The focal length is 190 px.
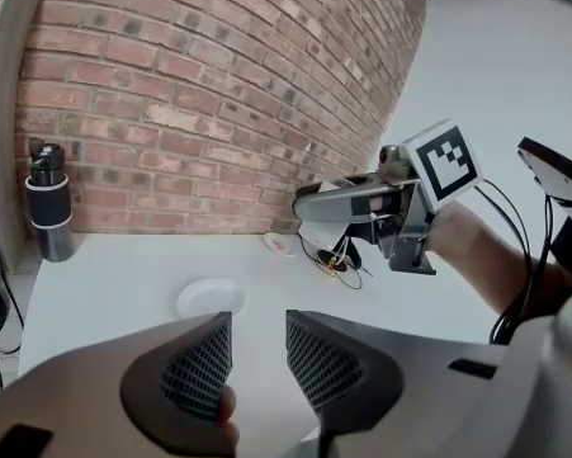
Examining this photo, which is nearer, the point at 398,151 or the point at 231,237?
the point at 398,151

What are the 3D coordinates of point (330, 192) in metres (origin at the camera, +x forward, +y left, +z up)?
(0.193, -0.046, 0.037)

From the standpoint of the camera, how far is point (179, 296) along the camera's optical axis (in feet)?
1.21

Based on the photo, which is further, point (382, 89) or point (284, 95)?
point (382, 89)

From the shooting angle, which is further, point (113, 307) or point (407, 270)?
point (113, 307)

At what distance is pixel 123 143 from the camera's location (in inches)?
12.82

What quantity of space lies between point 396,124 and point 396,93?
0.574 feet

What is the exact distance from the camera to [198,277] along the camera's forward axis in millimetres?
460

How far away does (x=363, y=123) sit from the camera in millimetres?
821

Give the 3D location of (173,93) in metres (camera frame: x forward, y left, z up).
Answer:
(0.336, 0.252, 0.317)

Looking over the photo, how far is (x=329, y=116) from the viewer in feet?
2.19

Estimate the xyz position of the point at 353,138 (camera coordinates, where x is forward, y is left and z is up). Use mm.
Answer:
(837, -323, 417)

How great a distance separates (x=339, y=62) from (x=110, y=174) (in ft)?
2.65

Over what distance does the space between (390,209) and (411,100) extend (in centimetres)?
113.5

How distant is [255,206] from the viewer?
0.70 m

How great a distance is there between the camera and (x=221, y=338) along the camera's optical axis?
0.296 feet

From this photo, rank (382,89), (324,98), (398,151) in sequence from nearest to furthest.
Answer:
(398,151)
(324,98)
(382,89)

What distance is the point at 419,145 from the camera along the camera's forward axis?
0.14 metres

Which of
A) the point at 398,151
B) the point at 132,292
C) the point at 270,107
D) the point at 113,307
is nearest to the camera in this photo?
the point at 398,151

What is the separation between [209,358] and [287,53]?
67.3cm

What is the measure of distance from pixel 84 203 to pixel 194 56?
0.46 meters

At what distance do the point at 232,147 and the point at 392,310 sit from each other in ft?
2.82

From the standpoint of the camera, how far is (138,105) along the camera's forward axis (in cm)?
30.4
